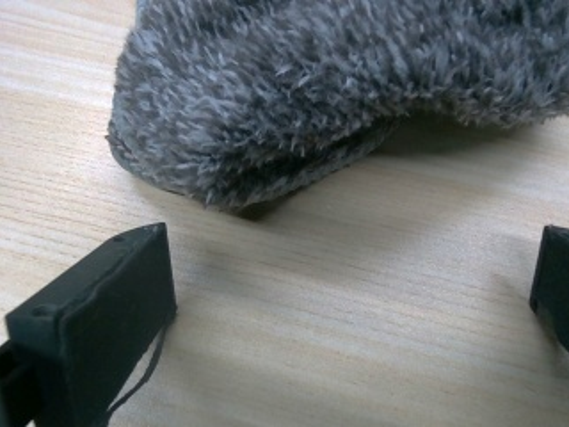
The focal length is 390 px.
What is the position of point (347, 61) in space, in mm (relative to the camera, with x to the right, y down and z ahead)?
(13, -30, 76)

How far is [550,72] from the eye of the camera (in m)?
0.09

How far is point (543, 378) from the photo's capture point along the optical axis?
8.6cm

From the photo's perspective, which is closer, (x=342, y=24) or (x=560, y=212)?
(x=342, y=24)

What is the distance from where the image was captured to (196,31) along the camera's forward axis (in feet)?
0.30

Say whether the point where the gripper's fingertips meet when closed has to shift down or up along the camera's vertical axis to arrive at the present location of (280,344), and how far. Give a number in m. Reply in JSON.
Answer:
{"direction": "down", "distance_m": 0.026}

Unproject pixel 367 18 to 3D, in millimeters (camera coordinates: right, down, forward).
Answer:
(17, -39, 75)

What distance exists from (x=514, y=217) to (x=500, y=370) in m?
0.04

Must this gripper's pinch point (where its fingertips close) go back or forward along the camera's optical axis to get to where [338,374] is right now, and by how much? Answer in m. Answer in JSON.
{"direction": "back", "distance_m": 0.020}

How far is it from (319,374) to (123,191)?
0.251ft

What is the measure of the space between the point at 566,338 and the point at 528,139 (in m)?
0.07

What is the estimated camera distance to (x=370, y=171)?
11.6 centimetres

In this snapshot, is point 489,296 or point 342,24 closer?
point 342,24

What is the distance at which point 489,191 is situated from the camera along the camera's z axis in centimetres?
11.0

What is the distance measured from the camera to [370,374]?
0.09 m

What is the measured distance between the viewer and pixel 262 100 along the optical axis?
0.08m

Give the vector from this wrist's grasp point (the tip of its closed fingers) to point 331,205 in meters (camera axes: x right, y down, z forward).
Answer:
(-0.005, -0.009, 0.000)

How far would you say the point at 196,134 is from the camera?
0.08 m

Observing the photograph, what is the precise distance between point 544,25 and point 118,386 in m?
0.12

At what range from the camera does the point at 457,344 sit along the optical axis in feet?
0.30

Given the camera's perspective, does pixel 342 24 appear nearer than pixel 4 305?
Yes

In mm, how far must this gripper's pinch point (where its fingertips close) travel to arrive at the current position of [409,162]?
30

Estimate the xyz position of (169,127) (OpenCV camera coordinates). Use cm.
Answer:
(-2.5, -1.9, 8.7)

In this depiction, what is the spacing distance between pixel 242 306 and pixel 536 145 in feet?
0.34

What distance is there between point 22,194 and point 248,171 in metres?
0.07
